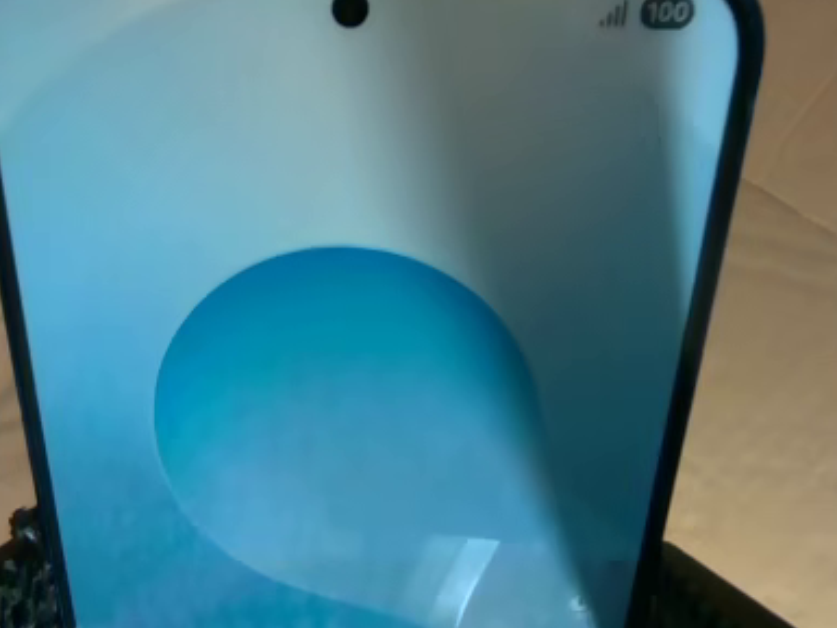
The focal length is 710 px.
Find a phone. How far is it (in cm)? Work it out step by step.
Pixel: (361, 161)
Endpoints: (9, 331), (703, 331)
Apparent span = 703 - 9 = 694 px
Actual span ≈ 7.0 cm
Depth = focal length · actual span / apparent span = 710 · 7.0 / 694 = 7.2 cm
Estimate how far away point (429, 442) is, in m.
0.076
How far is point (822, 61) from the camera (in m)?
0.671
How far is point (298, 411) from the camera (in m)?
0.075
